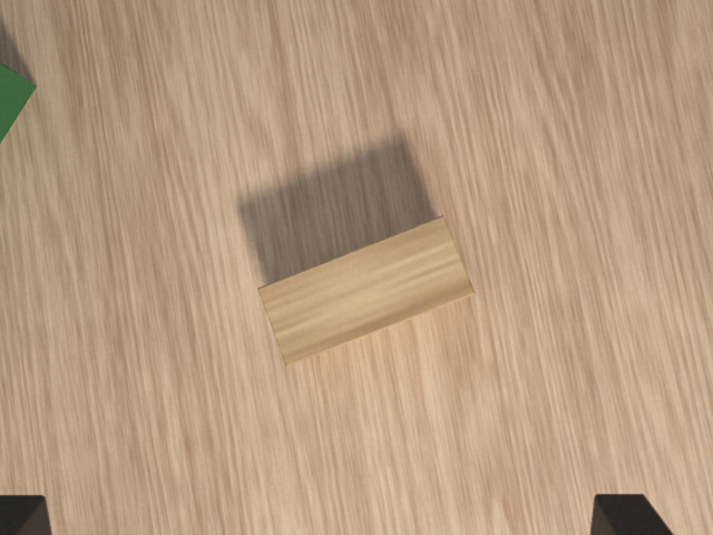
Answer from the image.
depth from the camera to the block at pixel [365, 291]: 19.7 centimeters.
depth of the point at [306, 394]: 22.3 centimeters.
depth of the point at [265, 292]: 19.9 centimeters.
